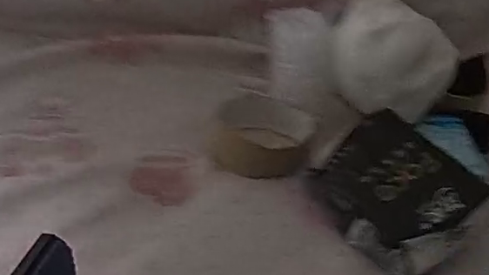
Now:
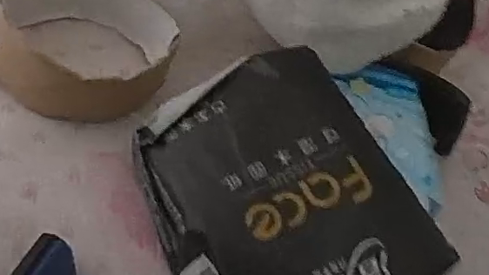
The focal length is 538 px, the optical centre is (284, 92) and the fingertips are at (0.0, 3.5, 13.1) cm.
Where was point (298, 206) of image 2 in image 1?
[402, 181]
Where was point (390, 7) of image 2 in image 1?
[424, 74]
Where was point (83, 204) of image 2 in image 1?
[290, 214]
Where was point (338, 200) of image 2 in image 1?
[421, 174]
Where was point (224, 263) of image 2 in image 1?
[372, 216]
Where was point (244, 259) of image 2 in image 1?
[381, 212]
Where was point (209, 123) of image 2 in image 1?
[347, 156]
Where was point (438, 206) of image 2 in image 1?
[485, 177]
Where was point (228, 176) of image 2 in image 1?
[362, 177]
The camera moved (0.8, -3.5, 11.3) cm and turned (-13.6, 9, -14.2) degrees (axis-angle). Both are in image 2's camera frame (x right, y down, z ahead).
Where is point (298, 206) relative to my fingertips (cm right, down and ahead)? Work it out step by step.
Same point in image 1: (402, 181)
Lens distortion: small
With the camera's turn undone = (402, 181) rotated by (13.6, -9, 14.2) degrees = (306, 68)
Shift in y = 68 - 206 = -138 px
Pixels from centre = 68 - 92 = -24 px
Depth = (focal length × move down - pixels from centre × move ahead) / shift = (538 × (-3.5) - (-24) × 11.3) / (-138) = (-1883 - (-271.2)) / (-138) = -1611.8 / (-138) = 11.7 cm
Right of the camera = (x - centre x) × depth / focal length = (298 - 284) × 11.7 / 538 = 0.3 cm
Down from the camera = (y - centre y) × depth / focal length = (206 - 92) × 11.7 / 538 = 2.5 cm
From the fingertips = (right, down, depth) - fingertips = (0.3, 2.5, 11.7) - (0.0, 3.5, 13.1) = (0.3, -1.0, -1.4) cm
Between the fingers? maybe
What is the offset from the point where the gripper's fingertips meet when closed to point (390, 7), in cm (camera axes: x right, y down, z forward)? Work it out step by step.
Same point in image 1: (424, 74)
Lens distortion: small
With the camera's turn undone = (424, 74) rotated by (13.6, -9, 14.2) degrees = (356, -29)
Shift in y = -29 - 7 = -36 px
Pixels from centre = -29 - 92 = -121 px
Depth = (focal length × move down - pixels from centre × move ahead) / shift = (538 × (-3.5) - (-121) × 11.3) / (-36) = (-1883 - (-1367.3)) / (-36) = -515.7 / (-36) = 14.3 cm
Right of the camera = (x - centre x) × depth / focal length = (390 - 284) × 14.3 / 538 = 2.8 cm
Down from the camera = (y - centre y) × depth / focal length = (7 - 92) × 14.3 / 538 = -2.3 cm
From the fingertips = (right, down, depth) - fingertips = (2.8, -2.3, 14.3) - (0.0, 3.5, 13.1) = (2.8, -5.8, 1.2) cm
Between the fingers? no
